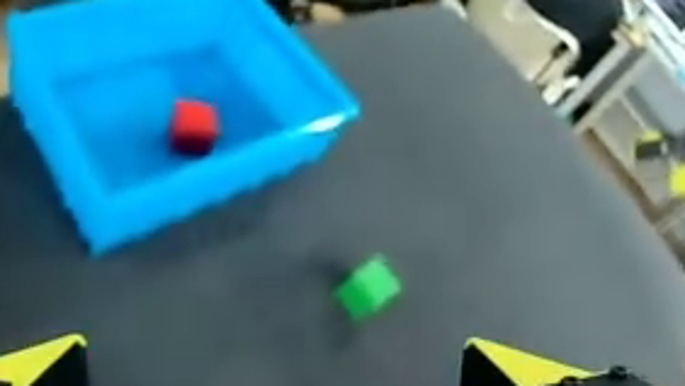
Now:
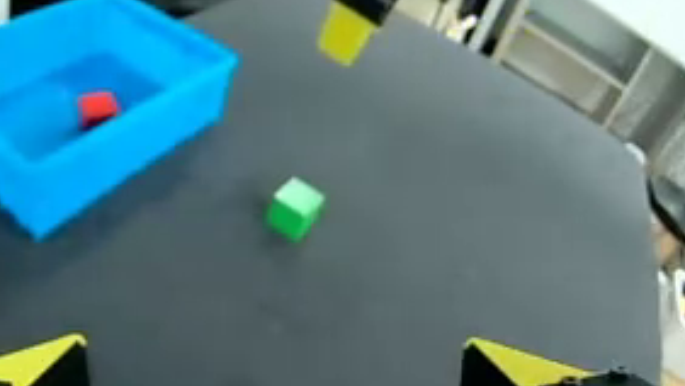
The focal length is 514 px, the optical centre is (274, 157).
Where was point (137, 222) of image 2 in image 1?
[204, 261]
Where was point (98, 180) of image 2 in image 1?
[176, 208]
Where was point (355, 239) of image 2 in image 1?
[415, 333]
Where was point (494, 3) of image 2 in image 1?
[600, 70]
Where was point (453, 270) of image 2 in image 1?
out of view
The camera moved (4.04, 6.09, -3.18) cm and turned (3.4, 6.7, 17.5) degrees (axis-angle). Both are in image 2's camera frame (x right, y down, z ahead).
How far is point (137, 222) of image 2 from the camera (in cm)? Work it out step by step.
Match in image 1: (204, 261)
Lens distortion: small
Without the rotation = (204, 261) rotated by (-3.4, -6.7, -17.5) degrees = (182, 321)
Disparity in y = 321 - 222 = 99 px
Pixels from centre = 321 - 157 = 164 px
Depth = (focal length * move down - pixels from centre * move ahead) / disparity = (514 * 6.09 - 164 * (-3.18)) / 99 = (3130.26 - (-521.52)) / 99 = 3651.78 / 99 = 36.9 cm
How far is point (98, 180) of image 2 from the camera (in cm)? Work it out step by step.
Match in image 1: (176, 208)
Lens distortion: too large to triangulate
Depth by eye ~ 36.0 cm
